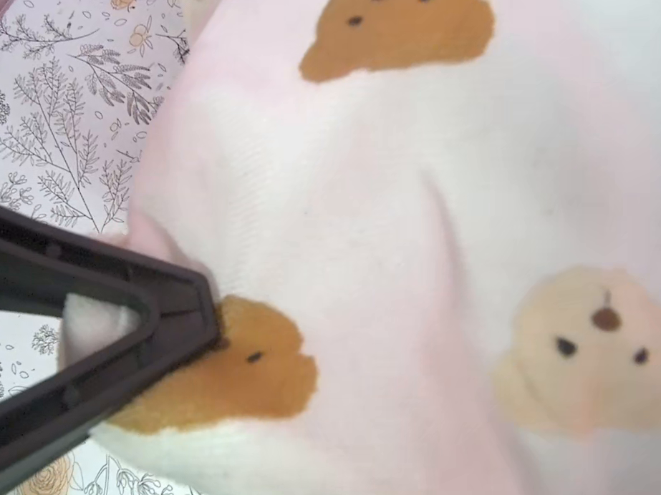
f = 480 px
So how far away from us is the spot at pixel (599, 289) in this picture? Report lengths in cm. Answer in a sentence.

In this image, the depth of the spot at pixel (599, 289) is roughly 10.0 centimeters.

How much distance separates the camera from the spot at pixel (284, 103)? Report lengths in cm. Answer in a sentence.

Measured from the camera, the spot at pixel (284, 103) is 10.7 centimeters away.

Report the depth value at the spot at pixel (137, 244). Report lengths in cm. Answer in a sentence.

The picture puts the spot at pixel (137, 244) at a depth of 10.2 centimeters.

